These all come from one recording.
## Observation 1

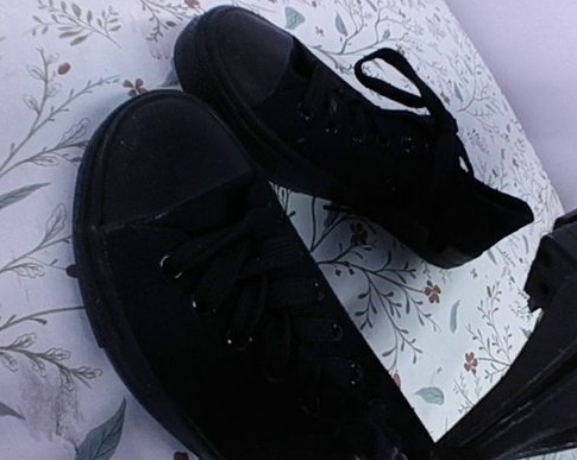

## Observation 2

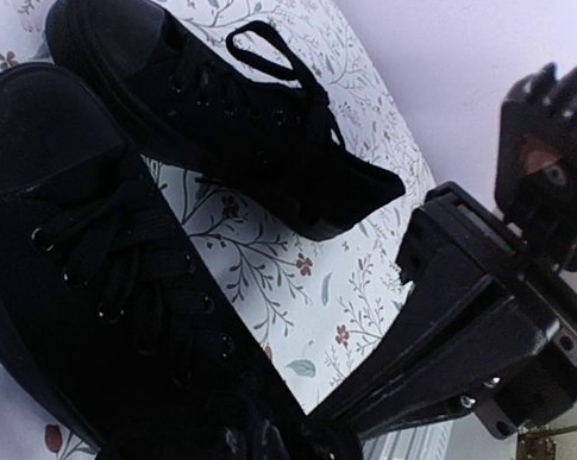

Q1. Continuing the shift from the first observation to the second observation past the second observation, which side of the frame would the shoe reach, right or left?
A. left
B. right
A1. A. left

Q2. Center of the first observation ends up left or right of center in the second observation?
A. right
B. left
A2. B. left

